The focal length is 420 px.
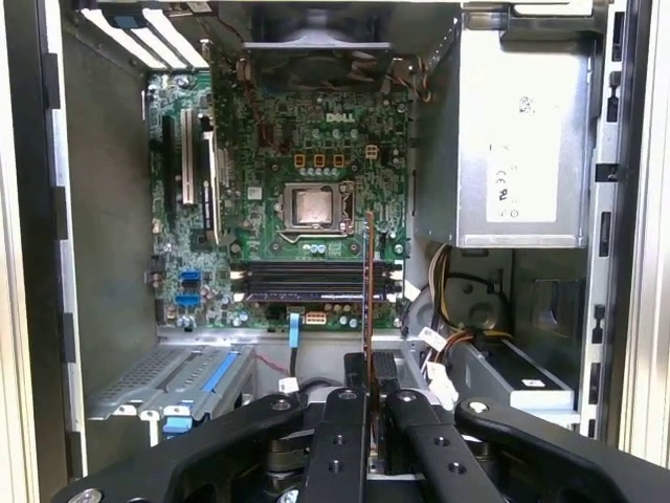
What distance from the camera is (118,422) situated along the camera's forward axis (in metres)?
0.274

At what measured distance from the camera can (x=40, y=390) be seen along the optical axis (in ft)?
0.823

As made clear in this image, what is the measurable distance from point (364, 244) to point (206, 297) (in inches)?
6.26

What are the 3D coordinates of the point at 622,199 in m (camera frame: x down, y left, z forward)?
(-0.033, -0.168, 0.240)

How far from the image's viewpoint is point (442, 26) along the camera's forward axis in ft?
0.857

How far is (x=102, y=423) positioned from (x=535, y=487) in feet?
0.893

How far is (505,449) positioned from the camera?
0.326ft

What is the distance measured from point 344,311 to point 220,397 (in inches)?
5.66

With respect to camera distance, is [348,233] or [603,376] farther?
[348,233]

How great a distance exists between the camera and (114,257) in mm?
330

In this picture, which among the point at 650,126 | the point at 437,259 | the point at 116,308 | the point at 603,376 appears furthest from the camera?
the point at 437,259

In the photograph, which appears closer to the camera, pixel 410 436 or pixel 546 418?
pixel 410 436

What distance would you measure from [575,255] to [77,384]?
1.077ft

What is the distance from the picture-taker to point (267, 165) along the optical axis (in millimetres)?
391

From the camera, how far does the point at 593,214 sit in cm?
24.5

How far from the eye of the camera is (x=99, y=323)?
11.93 inches

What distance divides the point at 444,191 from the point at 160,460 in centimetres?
24.7

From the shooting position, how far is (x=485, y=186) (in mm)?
251

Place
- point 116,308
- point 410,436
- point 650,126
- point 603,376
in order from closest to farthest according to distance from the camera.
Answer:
point 410,436 → point 650,126 → point 603,376 → point 116,308

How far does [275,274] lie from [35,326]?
0.642ft

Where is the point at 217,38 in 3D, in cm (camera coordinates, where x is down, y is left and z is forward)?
(-16.1, 8.8, 30.4)

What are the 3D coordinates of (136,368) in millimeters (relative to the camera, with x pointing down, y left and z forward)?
(96, 170, 350)

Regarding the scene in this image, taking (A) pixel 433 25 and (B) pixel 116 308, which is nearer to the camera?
(A) pixel 433 25
